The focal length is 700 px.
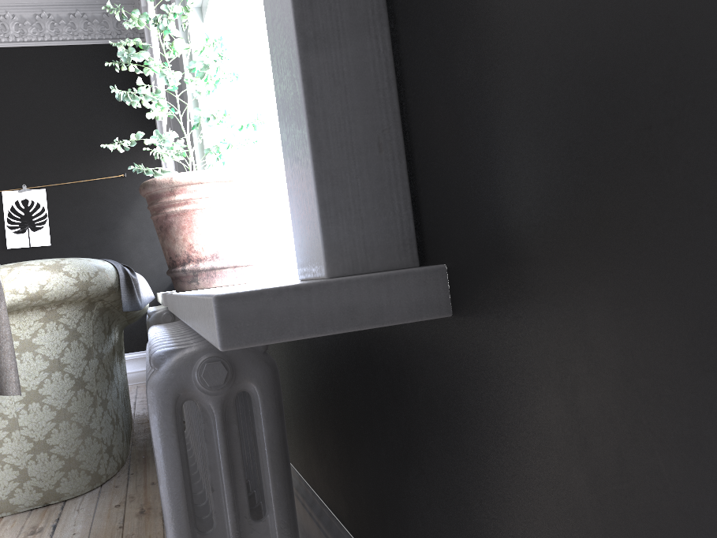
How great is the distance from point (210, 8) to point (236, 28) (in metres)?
0.27

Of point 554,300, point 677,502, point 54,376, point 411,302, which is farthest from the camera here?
point 54,376

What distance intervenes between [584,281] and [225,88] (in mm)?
2093

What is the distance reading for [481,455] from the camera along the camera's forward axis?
862 millimetres

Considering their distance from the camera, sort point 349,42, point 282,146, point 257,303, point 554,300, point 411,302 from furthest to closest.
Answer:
point 282,146, point 349,42, point 411,302, point 257,303, point 554,300

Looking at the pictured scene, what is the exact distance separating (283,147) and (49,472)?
274 cm

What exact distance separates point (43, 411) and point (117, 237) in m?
4.21

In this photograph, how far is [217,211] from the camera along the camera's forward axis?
2048mm

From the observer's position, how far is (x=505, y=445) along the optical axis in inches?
31.5

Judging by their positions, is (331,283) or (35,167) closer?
(331,283)

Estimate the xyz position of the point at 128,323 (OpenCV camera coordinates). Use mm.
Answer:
(-1382, 325, 4179)

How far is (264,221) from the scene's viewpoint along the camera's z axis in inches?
103

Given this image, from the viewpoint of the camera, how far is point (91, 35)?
23.4ft

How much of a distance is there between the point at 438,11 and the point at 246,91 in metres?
1.88

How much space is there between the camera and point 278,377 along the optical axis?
4.39 feet

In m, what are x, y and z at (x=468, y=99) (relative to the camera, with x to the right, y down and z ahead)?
(0.12, -0.19, 0.78)

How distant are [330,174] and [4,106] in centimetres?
706

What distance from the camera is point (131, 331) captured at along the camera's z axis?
7.18m

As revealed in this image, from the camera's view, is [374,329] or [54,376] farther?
[54,376]

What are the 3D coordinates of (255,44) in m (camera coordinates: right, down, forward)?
(-0.38, -0.84, 2.62)

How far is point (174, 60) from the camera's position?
11.8ft

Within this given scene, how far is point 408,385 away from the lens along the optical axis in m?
1.08

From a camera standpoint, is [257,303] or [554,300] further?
[257,303]
